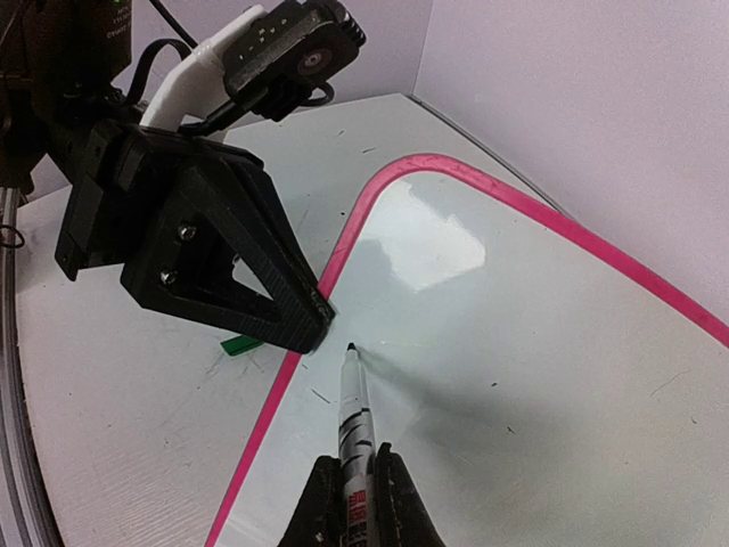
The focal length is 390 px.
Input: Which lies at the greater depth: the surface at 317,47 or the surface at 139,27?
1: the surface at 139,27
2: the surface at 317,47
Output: 1
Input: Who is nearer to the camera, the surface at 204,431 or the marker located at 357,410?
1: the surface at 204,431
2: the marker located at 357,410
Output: 2
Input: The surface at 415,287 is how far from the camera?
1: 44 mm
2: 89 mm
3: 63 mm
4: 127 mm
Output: 4
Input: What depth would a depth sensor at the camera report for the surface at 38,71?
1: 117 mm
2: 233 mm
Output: 1
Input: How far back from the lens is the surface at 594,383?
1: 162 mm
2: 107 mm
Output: 2
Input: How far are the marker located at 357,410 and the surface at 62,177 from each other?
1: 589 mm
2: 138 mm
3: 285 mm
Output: 1
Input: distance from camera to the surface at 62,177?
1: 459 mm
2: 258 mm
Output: 1
